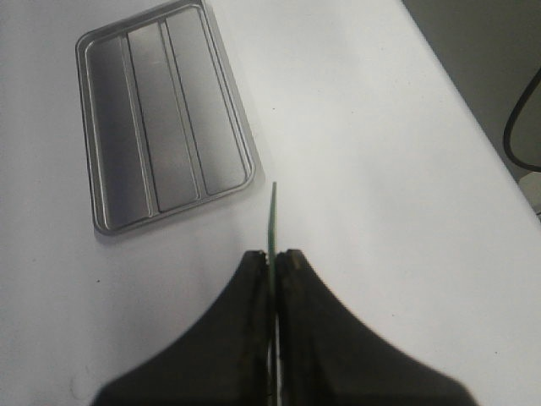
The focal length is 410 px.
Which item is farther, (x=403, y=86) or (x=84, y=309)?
(x=403, y=86)

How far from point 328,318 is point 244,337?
1.8 cm

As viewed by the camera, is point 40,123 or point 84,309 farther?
point 40,123

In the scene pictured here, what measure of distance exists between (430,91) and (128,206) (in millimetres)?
278

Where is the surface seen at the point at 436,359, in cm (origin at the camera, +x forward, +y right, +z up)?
(27.7, 10.9, -11.6)

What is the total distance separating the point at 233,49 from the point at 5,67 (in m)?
0.263

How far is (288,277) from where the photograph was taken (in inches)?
4.02

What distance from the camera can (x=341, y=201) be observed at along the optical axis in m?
0.331

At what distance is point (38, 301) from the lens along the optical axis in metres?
0.348

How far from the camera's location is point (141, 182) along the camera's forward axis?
0.371 m

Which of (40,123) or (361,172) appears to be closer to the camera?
(361,172)

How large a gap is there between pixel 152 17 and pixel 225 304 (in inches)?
16.84

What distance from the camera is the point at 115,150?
390 mm

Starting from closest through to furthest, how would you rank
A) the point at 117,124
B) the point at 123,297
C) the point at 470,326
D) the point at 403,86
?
the point at 470,326, the point at 123,297, the point at 403,86, the point at 117,124

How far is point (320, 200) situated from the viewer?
0.335 meters

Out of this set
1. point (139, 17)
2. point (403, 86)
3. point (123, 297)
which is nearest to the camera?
point (123, 297)

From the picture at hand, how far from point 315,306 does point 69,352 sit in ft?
1.016

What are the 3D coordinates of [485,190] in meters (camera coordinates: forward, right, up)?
(0.313, 0.161, -0.005)

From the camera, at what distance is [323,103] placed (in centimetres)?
37.0

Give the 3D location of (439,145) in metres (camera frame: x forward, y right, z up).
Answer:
(0.334, 0.135, 0.031)

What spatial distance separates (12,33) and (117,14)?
13.2cm

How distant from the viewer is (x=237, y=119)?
0.378m

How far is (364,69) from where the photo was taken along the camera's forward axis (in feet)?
1.232
